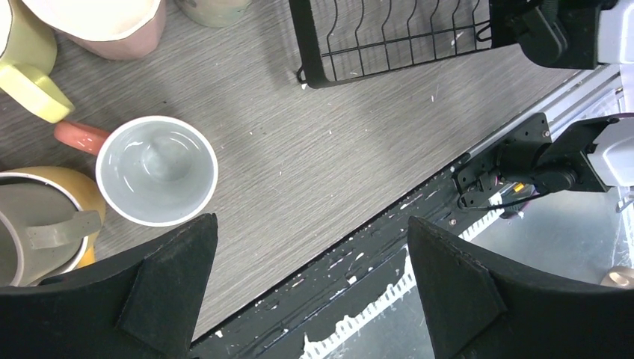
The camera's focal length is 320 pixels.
Teleop here — fingers closer to the grey-white cup near (45, 228) or the dish rack near (430, 28)?
the grey-white cup

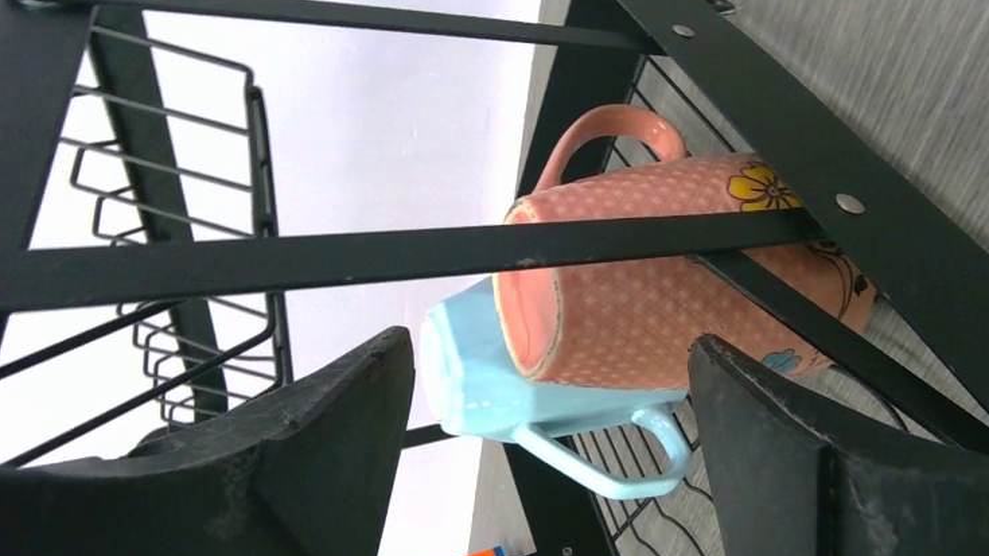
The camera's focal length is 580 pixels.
Teleop here — fingers closer to the light blue cup near (487, 403) or the dish rack near (654, 53)?
the light blue cup

